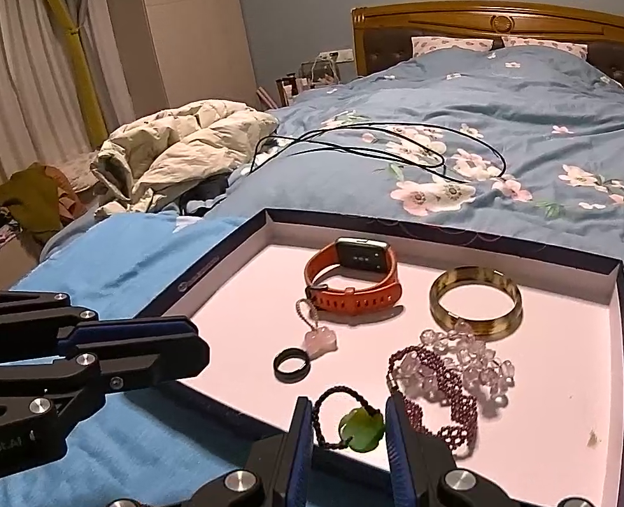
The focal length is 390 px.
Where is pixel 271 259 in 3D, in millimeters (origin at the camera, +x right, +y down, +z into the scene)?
(-34, 5, 333)

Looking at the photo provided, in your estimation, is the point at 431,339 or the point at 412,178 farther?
the point at 412,178

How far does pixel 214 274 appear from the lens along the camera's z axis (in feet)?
1.011

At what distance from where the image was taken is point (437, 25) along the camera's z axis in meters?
1.829

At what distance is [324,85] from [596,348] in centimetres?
253.8

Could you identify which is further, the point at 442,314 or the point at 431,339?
the point at 442,314

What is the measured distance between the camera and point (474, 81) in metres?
1.195

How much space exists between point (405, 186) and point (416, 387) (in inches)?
16.46

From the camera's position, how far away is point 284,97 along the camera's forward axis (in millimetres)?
2384

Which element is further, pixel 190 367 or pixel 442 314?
pixel 442 314

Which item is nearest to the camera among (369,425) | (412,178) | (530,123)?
(369,425)

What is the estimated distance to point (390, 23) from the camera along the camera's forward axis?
1.988 metres

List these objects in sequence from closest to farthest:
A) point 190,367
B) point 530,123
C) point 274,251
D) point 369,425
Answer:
point 369,425 → point 190,367 → point 274,251 → point 530,123

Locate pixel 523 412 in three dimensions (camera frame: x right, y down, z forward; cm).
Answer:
(10.6, 7.7, 16.4)

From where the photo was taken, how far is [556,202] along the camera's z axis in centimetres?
55.9

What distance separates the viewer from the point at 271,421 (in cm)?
19.3

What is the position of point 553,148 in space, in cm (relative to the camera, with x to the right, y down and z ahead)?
(55.5, -27.1, 77.5)

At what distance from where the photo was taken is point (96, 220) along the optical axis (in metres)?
0.686

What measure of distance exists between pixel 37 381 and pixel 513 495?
0.189m

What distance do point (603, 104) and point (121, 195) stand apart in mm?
1425

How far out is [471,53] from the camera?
1616 mm

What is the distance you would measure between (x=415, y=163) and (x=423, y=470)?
598 millimetres

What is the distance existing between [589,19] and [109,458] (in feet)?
7.602
